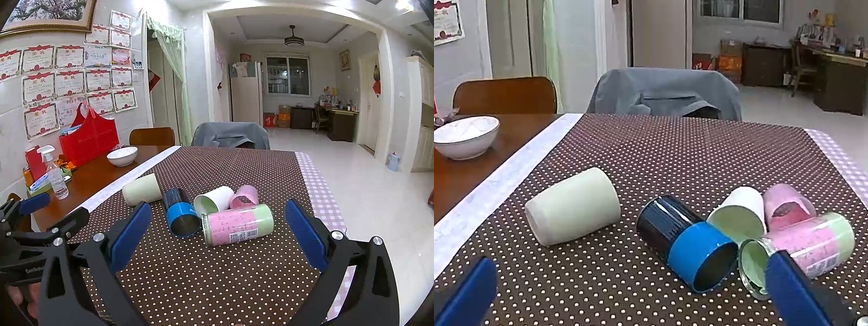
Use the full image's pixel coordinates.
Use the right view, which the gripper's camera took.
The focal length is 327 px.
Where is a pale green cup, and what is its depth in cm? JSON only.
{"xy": [572, 207], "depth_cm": 37.9}
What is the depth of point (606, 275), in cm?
35.0
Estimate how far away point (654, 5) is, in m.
3.522
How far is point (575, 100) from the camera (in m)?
2.528
